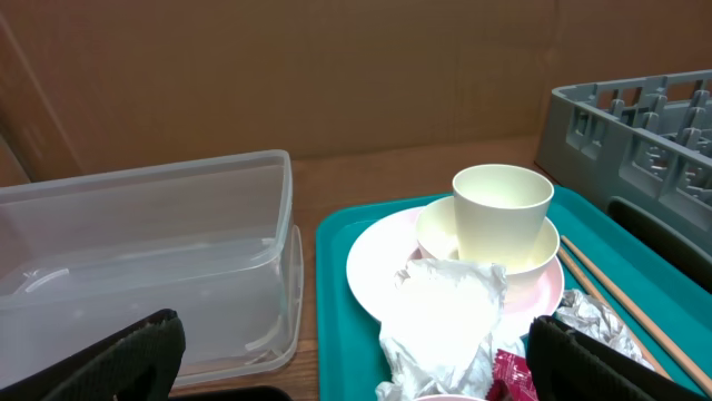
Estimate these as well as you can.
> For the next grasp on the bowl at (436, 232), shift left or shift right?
right
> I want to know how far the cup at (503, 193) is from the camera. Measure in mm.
315
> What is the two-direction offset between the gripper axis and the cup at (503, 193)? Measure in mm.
right by 128, down by 60
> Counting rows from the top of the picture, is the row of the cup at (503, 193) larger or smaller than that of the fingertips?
smaller
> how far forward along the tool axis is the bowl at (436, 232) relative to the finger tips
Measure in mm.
240
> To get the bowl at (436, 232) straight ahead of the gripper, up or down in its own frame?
down
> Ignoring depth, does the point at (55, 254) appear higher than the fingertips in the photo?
yes
